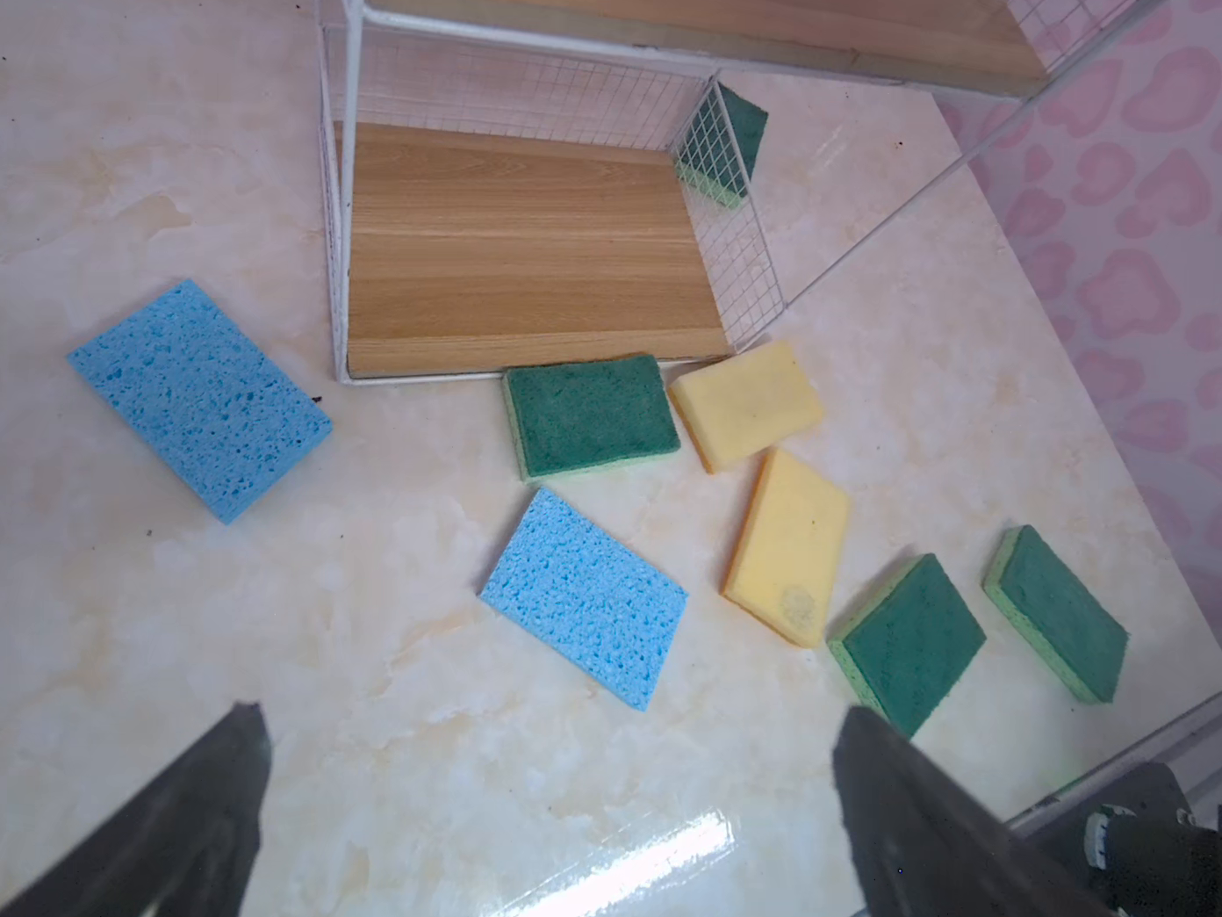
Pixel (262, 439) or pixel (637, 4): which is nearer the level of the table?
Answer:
Pixel (262, 439) is lower.
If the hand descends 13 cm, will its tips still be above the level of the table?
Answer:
Yes
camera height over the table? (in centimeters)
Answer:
It's 36.5 cm up.
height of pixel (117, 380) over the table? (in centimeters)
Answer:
Its height is 1.6 cm.
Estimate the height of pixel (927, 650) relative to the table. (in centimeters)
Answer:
Its height is 2.0 cm.
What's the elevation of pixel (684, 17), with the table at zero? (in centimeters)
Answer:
Its height is 25.0 cm.
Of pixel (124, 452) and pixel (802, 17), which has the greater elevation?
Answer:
Pixel (802, 17) is higher.
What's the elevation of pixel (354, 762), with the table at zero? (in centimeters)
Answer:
It's 0.0 cm up.
